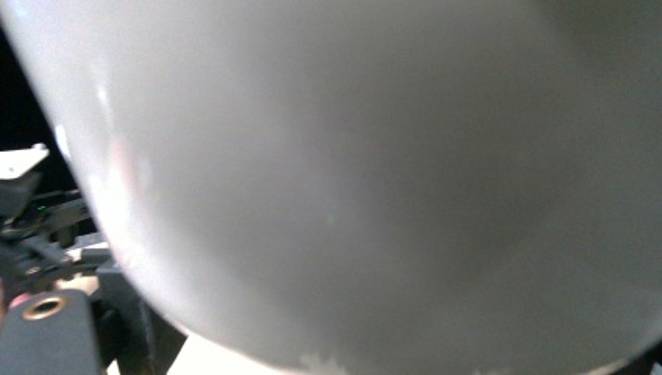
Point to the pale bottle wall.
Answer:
[350, 180]

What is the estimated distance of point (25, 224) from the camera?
294 mm

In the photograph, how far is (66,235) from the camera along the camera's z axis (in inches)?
12.79

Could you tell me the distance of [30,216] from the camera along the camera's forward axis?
305 mm
